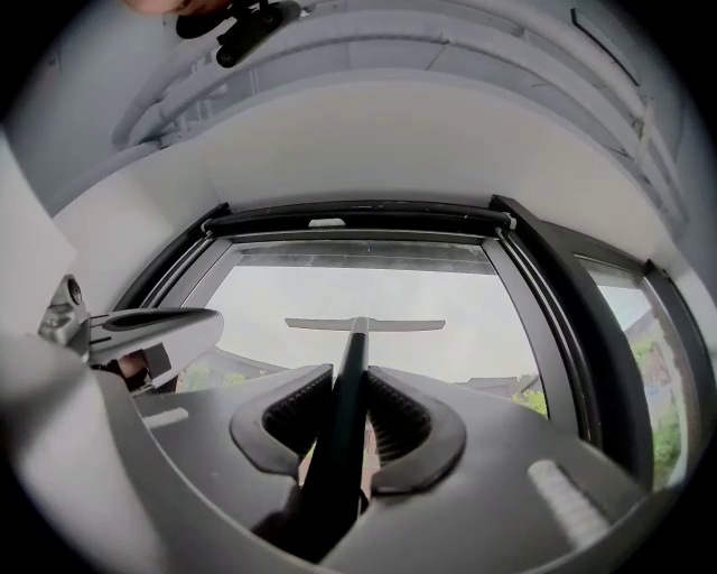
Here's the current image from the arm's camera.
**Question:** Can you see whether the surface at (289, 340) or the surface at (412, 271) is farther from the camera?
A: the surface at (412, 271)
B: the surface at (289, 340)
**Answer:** A

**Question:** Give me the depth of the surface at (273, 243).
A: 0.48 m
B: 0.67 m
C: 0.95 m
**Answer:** A

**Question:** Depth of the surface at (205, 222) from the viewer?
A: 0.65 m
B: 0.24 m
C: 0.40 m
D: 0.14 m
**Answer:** C

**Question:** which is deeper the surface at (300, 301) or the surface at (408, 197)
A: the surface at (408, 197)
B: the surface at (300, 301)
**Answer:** A

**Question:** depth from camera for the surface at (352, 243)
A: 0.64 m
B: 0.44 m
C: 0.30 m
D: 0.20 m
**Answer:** B

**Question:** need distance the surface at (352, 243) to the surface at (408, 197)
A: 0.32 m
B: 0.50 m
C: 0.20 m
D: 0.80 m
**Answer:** C

